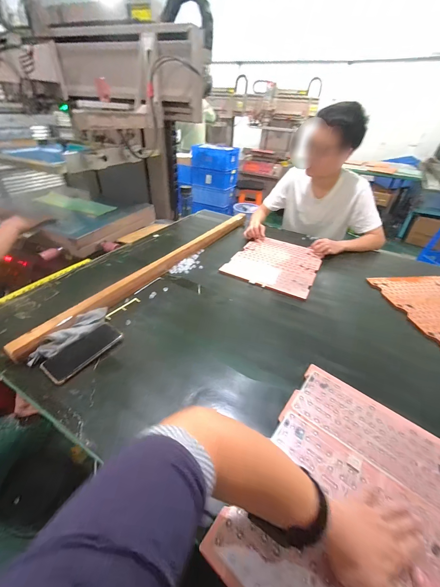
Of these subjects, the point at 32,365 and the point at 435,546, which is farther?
the point at 32,365

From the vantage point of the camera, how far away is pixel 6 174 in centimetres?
171.7

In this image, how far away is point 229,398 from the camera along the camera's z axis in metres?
0.49

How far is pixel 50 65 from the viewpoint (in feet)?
3.51

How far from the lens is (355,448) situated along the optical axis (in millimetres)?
418

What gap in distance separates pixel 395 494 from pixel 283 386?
0.734 feet

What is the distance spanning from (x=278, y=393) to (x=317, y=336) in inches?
8.20

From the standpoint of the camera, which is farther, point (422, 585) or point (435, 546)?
point (435, 546)

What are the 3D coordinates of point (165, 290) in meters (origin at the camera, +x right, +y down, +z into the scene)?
(-0.170, -0.010, 0.751)

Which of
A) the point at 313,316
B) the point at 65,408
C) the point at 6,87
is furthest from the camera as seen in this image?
the point at 6,87

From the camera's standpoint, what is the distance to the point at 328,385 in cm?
51.6

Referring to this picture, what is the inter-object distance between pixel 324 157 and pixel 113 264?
0.93 meters

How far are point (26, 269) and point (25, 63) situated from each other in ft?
2.85

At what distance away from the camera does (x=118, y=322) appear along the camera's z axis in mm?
658

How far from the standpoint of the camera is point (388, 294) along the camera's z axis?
2.572 ft

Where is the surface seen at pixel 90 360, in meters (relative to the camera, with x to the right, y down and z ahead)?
(-0.287, 0.148, 0.529)

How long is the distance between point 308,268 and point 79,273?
806 mm

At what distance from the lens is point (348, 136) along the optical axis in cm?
89.7

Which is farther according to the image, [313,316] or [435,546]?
[313,316]

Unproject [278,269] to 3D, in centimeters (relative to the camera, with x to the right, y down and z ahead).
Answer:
(21.6, -8.8, 87.9)

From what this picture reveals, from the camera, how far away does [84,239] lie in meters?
0.96

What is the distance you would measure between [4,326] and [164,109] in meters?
1.05

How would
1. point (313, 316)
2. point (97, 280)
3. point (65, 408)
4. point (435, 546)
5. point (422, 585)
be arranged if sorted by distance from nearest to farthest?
1. point (422, 585)
2. point (435, 546)
3. point (65, 408)
4. point (313, 316)
5. point (97, 280)
